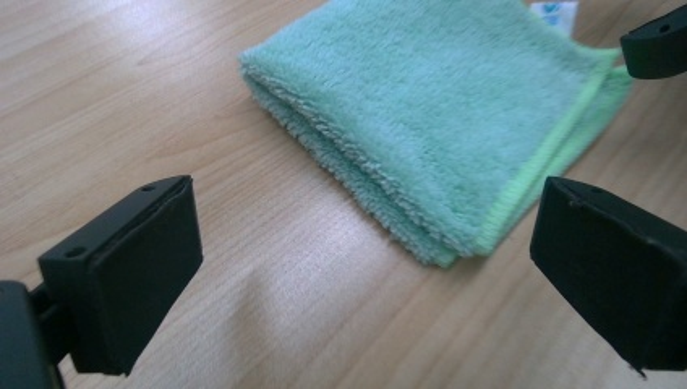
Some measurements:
the surface at (122, 268) camera depth (m):
0.06
depth reading for the surface at (388, 107) (m):
0.14
depth reading for the surface at (117, 229) (m):
0.06
